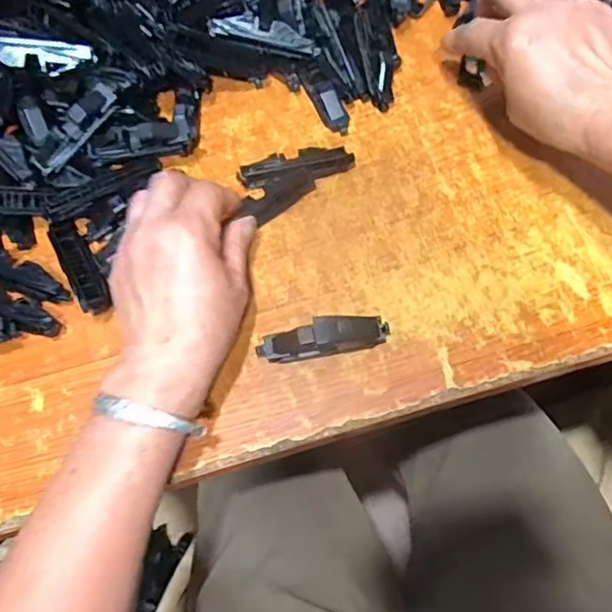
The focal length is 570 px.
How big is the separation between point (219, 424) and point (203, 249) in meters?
0.11

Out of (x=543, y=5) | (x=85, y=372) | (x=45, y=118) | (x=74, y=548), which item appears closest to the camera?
(x=74, y=548)

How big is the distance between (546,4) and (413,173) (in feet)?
0.42

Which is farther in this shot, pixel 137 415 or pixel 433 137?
pixel 433 137

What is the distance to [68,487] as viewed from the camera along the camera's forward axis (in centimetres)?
28.9

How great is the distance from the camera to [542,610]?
407mm

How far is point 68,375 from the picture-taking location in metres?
0.38

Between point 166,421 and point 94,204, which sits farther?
point 94,204

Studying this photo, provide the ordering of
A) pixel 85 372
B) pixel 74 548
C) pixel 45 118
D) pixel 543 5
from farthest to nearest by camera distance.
pixel 45 118, pixel 85 372, pixel 543 5, pixel 74 548

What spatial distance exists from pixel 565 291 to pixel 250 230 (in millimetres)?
208

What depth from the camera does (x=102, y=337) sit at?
38.2 cm

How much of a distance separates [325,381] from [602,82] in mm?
235

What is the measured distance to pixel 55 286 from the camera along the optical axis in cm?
38.9

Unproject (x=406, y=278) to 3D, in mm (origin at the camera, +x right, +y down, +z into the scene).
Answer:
(67, -19, 382)

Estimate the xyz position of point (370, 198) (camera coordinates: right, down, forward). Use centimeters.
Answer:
(4.6, -7.6, 40.5)

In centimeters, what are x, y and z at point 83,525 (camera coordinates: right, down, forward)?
(-10.8, 10.7, 27.8)

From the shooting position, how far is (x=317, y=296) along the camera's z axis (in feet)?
1.25

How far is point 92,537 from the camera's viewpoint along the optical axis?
27.7 centimetres

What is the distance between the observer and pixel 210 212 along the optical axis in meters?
0.33

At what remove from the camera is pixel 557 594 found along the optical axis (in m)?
0.41

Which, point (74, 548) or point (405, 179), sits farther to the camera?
point (405, 179)
